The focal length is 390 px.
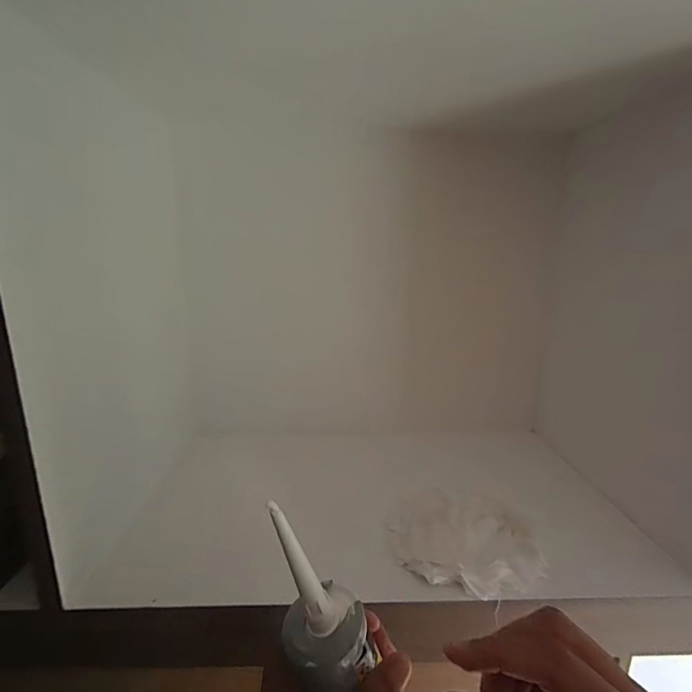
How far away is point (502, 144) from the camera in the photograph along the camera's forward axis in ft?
2.187

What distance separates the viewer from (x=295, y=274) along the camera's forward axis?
0.723 metres

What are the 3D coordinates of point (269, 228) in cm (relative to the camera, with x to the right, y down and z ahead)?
(-13.3, -20.3, 67.7)

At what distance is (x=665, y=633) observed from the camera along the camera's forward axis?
42.9 centimetres

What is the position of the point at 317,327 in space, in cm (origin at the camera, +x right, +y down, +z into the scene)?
(-5.5, -3.5, 74.9)

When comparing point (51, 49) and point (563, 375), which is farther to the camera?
point (563, 375)

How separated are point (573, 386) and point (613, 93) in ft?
1.404

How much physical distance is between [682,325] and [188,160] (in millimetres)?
691

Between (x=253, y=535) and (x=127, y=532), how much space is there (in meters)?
0.200

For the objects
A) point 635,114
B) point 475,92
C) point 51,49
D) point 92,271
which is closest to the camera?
point 51,49

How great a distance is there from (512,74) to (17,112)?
65.2 cm

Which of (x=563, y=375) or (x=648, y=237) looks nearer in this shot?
(x=648, y=237)

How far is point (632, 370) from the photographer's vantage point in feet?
1.796

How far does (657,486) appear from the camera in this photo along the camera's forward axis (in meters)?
0.491

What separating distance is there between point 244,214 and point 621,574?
731 mm

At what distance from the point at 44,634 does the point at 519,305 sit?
3.283 ft

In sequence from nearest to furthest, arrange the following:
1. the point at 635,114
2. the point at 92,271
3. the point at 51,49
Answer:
the point at 51,49
the point at 92,271
the point at 635,114

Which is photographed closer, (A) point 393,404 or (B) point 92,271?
(B) point 92,271

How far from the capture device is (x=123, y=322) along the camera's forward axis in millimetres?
516

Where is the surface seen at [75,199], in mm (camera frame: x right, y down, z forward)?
(-290, -156, 419)

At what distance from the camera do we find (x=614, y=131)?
1.853ft

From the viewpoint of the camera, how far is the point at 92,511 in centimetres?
50.4

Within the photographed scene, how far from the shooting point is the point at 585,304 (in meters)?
0.615
